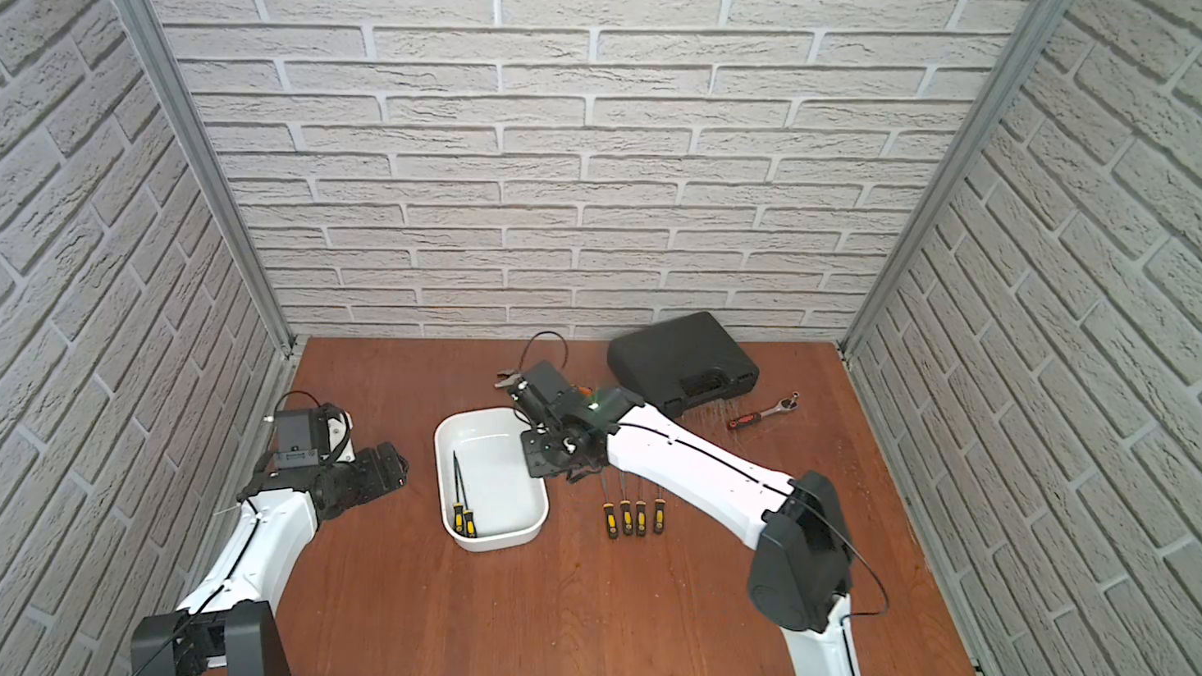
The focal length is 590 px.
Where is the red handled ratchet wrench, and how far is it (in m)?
(788, 404), 1.115 m
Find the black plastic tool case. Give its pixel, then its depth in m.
(701, 361), 1.148 m
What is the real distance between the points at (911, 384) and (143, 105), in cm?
130.9
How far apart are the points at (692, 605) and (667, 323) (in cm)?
56.9
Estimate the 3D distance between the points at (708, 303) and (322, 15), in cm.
81.9
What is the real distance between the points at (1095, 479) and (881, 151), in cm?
56.2
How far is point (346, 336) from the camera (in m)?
1.264
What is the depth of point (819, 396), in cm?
115.2
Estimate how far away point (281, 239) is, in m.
1.086
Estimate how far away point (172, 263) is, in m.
0.891
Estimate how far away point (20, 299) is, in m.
0.620
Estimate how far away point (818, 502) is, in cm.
52.5
